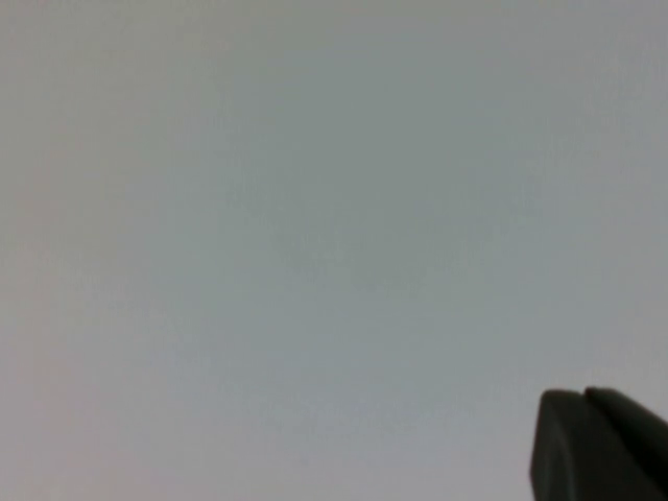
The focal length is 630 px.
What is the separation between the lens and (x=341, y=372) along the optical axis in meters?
0.43

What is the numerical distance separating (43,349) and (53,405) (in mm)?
44

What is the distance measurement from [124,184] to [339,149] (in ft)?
0.51

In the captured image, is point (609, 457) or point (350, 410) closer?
point (609, 457)

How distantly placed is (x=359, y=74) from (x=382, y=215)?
0.09 meters

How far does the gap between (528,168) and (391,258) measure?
0.10 meters

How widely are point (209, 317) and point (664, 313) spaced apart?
294 mm

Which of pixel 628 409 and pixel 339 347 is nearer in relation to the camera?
pixel 628 409

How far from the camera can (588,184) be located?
381 mm

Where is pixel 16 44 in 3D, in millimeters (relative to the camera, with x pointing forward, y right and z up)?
(439, -214, 148)

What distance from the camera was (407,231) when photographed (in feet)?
1.33

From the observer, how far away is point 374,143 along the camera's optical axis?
0.40 meters

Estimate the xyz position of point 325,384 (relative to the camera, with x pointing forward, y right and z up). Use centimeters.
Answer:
(43.5, 0.0, -8.8)

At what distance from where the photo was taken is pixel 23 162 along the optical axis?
457 mm

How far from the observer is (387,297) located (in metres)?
0.42

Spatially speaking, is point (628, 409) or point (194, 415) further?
point (194, 415)

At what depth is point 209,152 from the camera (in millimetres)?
426

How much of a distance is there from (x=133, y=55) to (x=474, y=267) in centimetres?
26.5

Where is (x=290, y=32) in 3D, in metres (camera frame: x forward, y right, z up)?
(0.401, -0.022, 0.142)

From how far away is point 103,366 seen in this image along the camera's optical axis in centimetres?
46.8

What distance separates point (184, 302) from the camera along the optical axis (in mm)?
447
